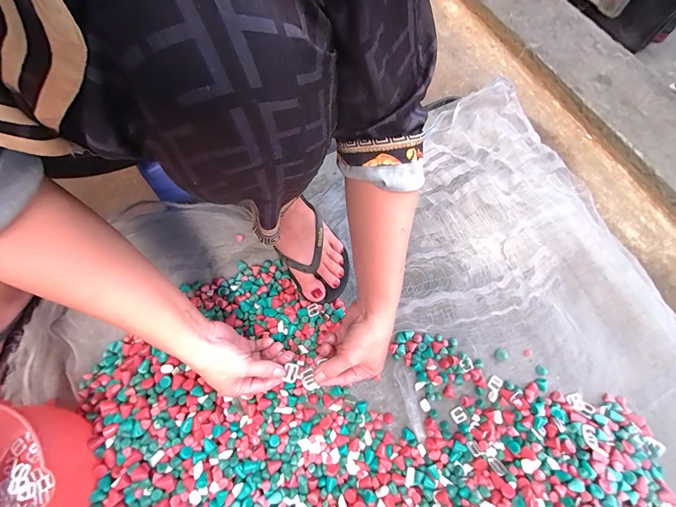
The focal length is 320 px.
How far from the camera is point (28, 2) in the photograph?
119mm

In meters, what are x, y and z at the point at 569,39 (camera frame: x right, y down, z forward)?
(0.603, -0.556, 0.822)

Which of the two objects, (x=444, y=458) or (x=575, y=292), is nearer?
(x=444, y=458)

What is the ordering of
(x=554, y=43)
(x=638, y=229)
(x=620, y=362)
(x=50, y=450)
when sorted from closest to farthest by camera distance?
(x=50, y=450) → (x=620, y=362) → (x=638, y=229) → (x=554, y=43)

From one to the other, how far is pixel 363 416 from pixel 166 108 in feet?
1.405

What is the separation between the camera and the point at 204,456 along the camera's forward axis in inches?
15.24

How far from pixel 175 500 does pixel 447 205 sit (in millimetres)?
538

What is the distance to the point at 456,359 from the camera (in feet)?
1.474

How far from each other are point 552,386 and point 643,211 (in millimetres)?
525

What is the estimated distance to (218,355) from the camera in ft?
1.131

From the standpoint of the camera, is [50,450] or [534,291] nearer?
[50,450]

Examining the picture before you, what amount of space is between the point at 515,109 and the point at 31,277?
29.14 inches

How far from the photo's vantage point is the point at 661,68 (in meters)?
1.032

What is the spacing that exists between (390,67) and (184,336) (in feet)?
1.019

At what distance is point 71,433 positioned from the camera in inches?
14.37

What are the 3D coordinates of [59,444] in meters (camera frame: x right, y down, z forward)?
(-0.300, 0.205, 0.341)

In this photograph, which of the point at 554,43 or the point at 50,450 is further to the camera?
the point at 554,43

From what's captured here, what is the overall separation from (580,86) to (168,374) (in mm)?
1023

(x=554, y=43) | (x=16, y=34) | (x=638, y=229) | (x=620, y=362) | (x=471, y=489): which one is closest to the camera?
(x=16, y=34)

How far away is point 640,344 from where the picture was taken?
1.462 feet

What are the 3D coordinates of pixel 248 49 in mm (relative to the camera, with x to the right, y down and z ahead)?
(-40, -91, 141)

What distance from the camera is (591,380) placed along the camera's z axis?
43.9cm

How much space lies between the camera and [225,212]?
1.676 ft
